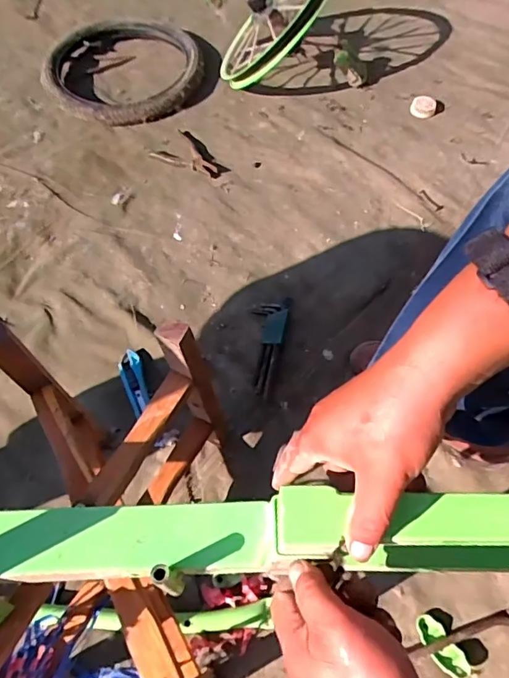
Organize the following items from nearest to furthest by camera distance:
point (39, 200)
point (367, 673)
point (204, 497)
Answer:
1. point (367, 673)
2. point (204, 497)
3. point (39, 200)

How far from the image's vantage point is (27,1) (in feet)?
4.390

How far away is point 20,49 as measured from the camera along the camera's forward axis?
1231 mm

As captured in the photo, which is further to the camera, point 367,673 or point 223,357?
point 223,357

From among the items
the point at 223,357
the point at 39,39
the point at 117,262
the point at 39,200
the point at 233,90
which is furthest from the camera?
the point at 39,39

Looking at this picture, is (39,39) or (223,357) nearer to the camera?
(223,357)

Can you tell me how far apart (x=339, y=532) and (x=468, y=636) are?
407mm

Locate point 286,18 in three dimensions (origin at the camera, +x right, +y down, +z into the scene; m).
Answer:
(0.068, -0.675, 1.037)

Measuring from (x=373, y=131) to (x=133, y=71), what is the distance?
23.01 inches

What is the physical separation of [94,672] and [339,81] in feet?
3.891

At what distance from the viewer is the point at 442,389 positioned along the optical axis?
10.83 inches

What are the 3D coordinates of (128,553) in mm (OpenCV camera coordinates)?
(-91, 154, 353)

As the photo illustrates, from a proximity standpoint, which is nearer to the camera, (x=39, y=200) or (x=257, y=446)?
(x=257, y=446)

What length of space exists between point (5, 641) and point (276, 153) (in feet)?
3.030

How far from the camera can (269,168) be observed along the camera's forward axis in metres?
1.000

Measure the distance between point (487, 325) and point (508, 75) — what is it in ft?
3.640

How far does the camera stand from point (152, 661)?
413 millimetres

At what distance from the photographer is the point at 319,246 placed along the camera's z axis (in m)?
0.904

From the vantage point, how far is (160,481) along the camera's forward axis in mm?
604

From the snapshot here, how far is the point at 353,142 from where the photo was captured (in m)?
1.029

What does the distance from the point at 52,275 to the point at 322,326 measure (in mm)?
489

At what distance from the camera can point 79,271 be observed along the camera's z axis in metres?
0.882

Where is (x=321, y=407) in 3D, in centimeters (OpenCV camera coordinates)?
(4.5, 4.5, 32.7)
